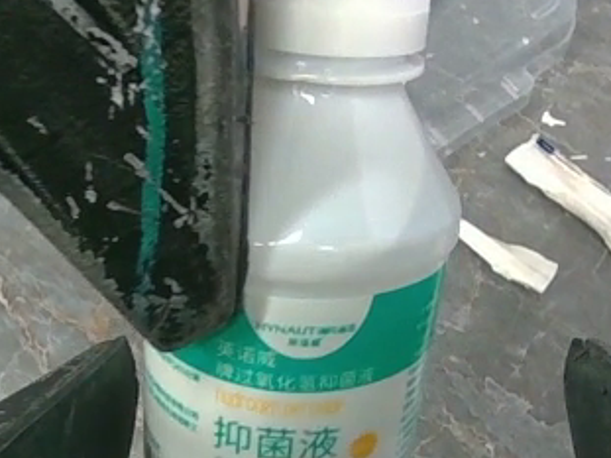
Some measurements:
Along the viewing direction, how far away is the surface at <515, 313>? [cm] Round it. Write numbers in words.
Thirty-three centimetres

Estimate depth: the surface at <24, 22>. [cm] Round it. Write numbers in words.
Nine centimetres

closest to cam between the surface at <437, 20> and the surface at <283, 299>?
The surface at <283, 299>

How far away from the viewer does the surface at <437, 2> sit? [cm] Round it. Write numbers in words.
Forty-one centimetres

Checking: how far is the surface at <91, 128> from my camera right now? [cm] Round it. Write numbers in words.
Nine centimetres

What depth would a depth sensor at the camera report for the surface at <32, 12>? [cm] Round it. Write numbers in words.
Nine centimetres

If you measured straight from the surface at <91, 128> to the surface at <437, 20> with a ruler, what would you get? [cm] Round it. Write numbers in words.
Thirty-three centimetres

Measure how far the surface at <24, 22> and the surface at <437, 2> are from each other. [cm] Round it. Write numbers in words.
Thirty-four centimetres

